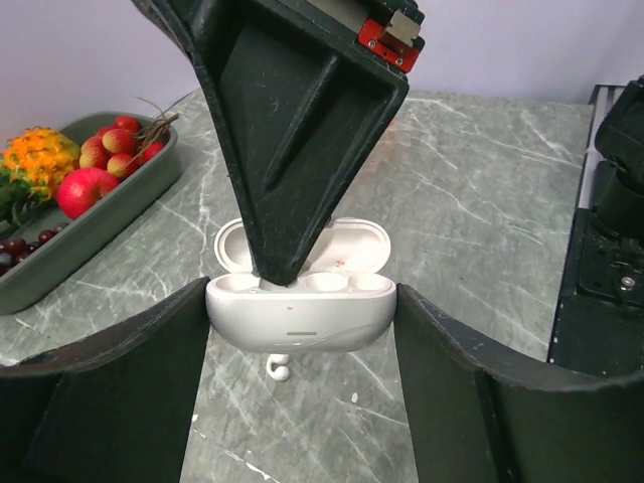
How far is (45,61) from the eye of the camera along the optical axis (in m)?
0.60

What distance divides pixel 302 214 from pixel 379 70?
2.03 inches

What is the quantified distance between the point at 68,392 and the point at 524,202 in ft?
1.58

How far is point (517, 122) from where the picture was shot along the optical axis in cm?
55.5

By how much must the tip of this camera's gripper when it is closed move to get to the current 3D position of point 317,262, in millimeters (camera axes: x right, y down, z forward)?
(5, -11, 2)

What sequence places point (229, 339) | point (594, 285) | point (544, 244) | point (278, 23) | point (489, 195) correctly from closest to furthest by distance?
point (278, 23) → point (229, 339) → point (594, 285) → point (544, 244) → point (489, 195)

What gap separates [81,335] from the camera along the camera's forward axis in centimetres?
42.9

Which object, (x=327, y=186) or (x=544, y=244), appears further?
(x=544, y=244)

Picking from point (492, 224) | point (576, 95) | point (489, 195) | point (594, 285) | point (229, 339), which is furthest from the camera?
point (576, 95)

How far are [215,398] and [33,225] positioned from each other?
1.372ft

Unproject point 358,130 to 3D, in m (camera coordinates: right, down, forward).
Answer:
(0.013, -0.037, 0.130)

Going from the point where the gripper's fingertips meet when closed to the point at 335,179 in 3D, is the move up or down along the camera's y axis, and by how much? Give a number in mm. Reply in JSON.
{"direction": "up", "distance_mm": 39}

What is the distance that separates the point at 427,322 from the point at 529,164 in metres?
0.47

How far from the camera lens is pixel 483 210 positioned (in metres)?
0.45

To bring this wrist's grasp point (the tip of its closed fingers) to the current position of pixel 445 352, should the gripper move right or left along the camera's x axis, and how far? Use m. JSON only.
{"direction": "right", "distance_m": 0.035}

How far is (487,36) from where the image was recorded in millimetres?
594

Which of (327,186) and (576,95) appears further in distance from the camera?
(576,95)

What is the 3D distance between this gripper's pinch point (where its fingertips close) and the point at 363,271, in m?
0.02

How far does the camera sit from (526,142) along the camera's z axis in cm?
52.1

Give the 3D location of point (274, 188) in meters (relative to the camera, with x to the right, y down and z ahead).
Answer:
(-0.016, -0.019, 0.133)

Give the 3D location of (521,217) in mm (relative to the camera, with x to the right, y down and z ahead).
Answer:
(223, -29, 435)

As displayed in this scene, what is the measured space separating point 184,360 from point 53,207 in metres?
0.60

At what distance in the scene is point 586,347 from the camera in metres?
0.33

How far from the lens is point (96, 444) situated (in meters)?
0.07

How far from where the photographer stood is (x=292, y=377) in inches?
14.02

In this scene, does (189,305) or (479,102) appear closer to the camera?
(189,305)
